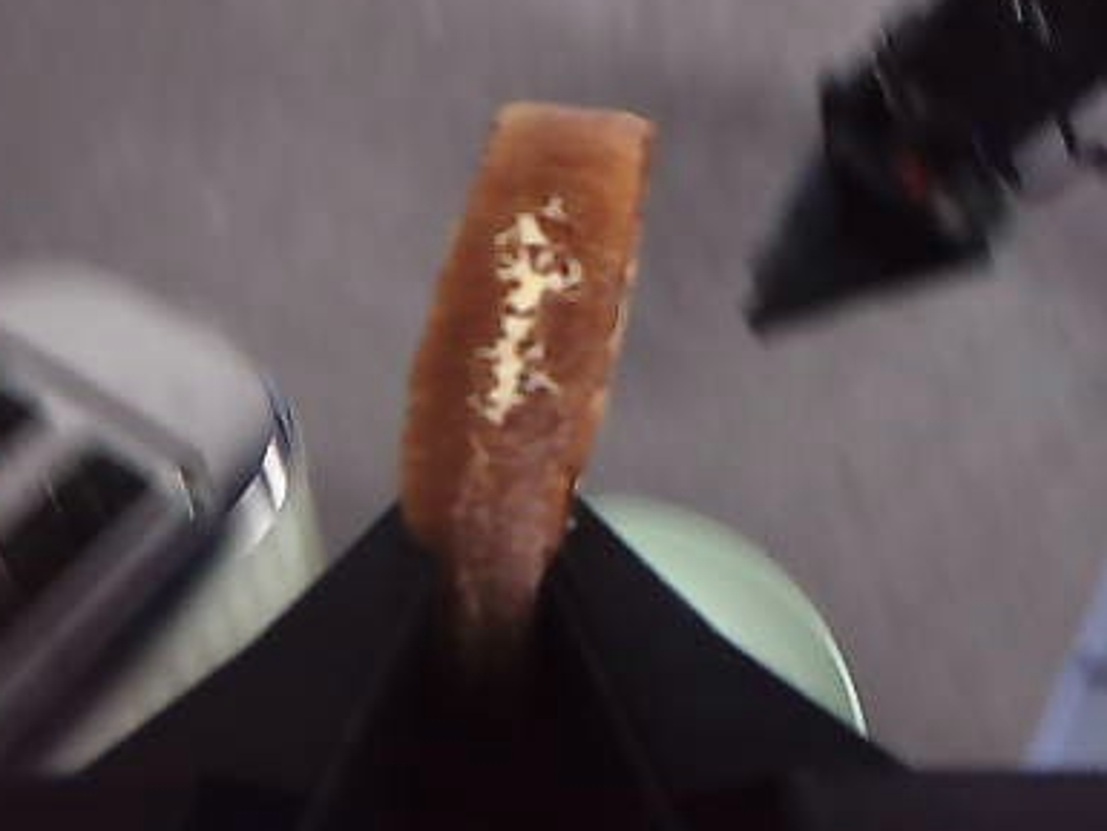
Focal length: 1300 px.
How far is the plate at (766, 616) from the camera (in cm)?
57.8
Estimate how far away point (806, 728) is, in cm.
8.4
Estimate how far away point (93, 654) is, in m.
0.40
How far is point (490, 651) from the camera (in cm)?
10.8
